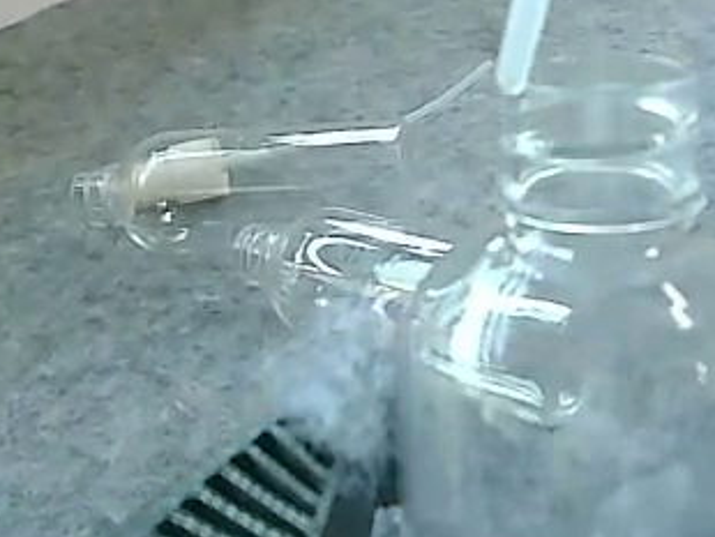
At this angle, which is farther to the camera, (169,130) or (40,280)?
(169,130)

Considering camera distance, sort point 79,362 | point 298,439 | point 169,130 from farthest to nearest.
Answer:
point 169,130 > point 79,362 > point 298,439

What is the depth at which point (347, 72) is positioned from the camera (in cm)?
43.7

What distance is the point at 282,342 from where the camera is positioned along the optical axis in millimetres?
312

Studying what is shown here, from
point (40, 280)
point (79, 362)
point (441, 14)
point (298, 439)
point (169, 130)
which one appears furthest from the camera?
point (441, 14)

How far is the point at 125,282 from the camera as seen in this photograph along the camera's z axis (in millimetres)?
346

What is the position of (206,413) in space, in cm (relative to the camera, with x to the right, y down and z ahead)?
(-4.1, 4.0, 29.5)

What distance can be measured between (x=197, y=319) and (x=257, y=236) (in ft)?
0.138

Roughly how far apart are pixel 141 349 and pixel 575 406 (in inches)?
9.13

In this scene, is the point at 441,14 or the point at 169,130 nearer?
the point at 169,130

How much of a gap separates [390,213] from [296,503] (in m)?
0.253

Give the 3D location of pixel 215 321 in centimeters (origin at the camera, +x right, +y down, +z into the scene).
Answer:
(-4.3, 1.6, 32.4)

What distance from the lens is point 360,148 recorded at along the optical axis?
1.276ft

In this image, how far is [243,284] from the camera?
33.6cm

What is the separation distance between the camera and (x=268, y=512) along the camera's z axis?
104 mm

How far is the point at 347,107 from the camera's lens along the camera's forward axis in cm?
41.5

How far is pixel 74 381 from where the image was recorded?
0.313 metres

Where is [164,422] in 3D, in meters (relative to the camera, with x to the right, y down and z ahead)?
(-0.053, 0.042, 0.295)

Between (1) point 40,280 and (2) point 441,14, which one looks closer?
(1) point 40,280

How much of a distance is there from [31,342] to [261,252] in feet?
0.247

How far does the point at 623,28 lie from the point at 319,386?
1.179 ft

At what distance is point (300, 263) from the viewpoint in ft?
1.114

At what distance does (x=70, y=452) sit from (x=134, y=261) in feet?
0.269
